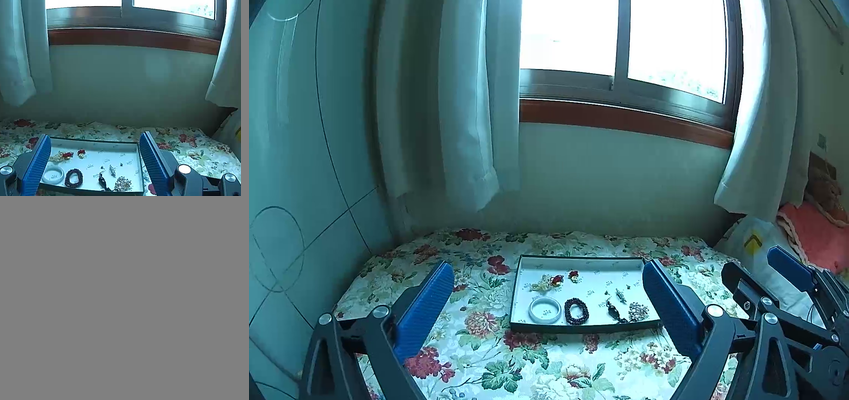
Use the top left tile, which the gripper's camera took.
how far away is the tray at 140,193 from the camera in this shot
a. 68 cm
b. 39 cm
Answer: b
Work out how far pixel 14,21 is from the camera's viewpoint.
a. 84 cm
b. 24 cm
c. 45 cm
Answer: c
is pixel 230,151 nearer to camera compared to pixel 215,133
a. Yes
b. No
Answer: a
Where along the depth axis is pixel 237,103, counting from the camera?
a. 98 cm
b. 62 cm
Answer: b
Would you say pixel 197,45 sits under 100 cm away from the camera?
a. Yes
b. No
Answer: a
